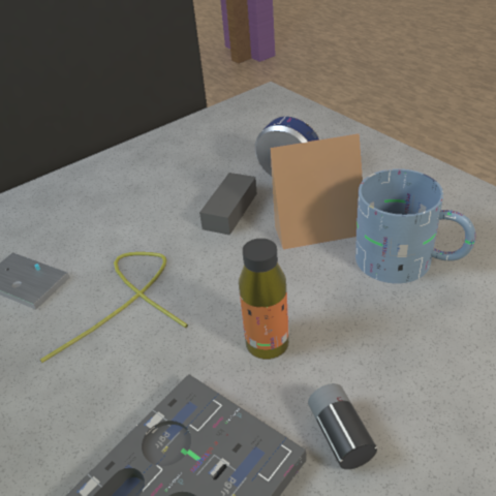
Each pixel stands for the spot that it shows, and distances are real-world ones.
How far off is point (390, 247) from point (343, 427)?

approximately 20.5 cm

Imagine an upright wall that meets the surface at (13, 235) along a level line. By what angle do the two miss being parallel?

approximately 90°

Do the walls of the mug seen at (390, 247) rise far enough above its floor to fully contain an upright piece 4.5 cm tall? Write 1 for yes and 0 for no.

1

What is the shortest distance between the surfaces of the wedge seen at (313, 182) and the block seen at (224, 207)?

approximately 4.7 cm

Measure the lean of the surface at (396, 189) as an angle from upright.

approximately 0°

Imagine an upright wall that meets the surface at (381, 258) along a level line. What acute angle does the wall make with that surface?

approximately 1°

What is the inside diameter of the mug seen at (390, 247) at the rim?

approximately 7.8 cm

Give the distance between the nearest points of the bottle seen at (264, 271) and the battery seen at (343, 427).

approximately 6.7 cm

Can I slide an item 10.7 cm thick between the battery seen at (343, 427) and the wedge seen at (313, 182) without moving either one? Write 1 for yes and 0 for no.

1

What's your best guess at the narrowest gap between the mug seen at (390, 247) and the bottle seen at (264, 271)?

approximately 11.9 cm

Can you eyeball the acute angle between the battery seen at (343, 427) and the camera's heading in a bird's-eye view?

approximately 16°

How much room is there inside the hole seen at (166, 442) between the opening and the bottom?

approximately 0.6 cm

